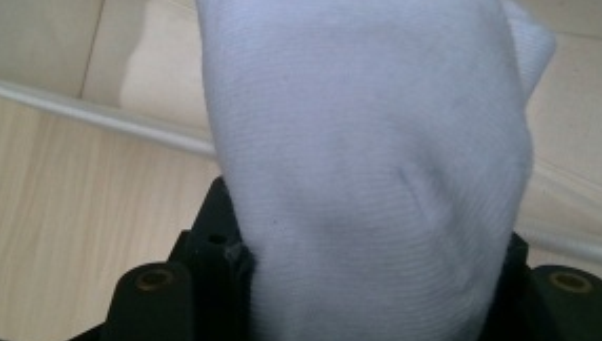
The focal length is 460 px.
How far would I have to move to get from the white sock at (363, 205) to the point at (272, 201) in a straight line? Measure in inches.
0.6 inches.
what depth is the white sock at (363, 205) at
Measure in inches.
2.9 inches.
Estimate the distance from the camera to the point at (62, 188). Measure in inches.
13.4 inches.
